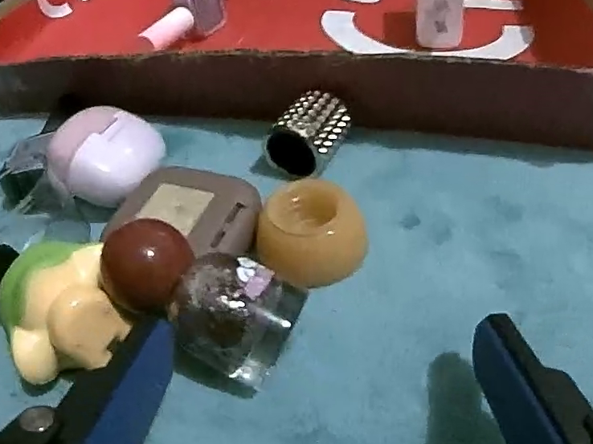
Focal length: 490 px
In this image, which is closer: the pink oval case at (107, 155) or the green toy at (55, 310)? Reply in plain English.
The green toy sits closer.

Which is closer: the brown-capped bottle at (223, 310), the studded cylinder at (312, 133)? Reply in plain English.
The brown-capped bottle, it seems.

At what distance from the camera does the pink tube at (185, 18) appear, in cm? Reply in plain English.
That's 28 cm.

Longest side of the studded cylinder at (312, 133) — how long, in cm? Reply in plain English.
It's 4 cm long.

Which is closer to where the photo was taken from, the white charger at (438, 1) or the brown square case at (191, 209)? Reply in plain English.
Looks like the brown square case.

